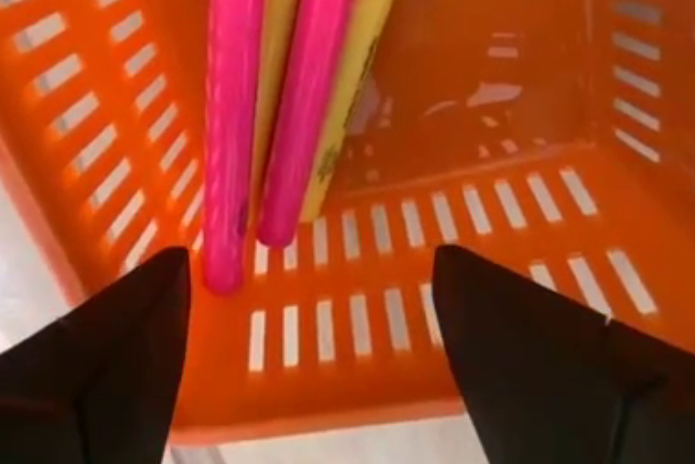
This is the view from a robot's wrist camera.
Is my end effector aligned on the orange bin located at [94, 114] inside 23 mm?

Nope

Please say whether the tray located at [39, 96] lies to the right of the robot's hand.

Nope

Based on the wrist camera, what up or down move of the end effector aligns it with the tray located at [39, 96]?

36 mm up

